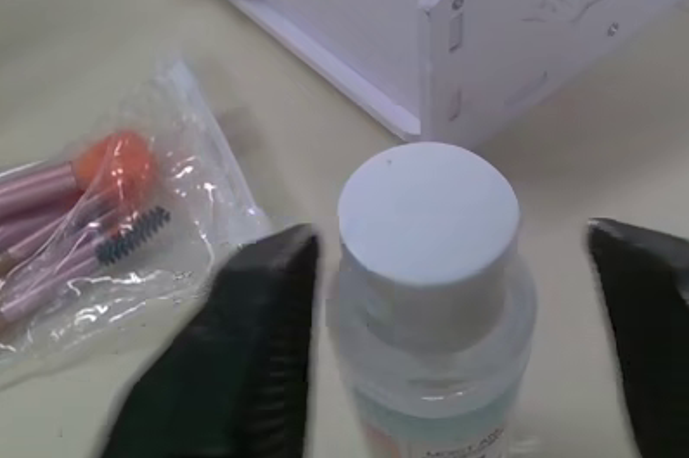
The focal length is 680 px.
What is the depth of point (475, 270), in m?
0.08
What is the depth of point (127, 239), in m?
0.21
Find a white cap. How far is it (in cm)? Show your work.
Location: (426, 209)
Edges: (340, 217), (518, 217)
Apparent size = 518 - 340 = 178 px
Actual size: about 2.2 cm
Distance = focal length * actual size / apparent size = 680 * 2.2 / 178 = 8.4 cm
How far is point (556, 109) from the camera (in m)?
0.24
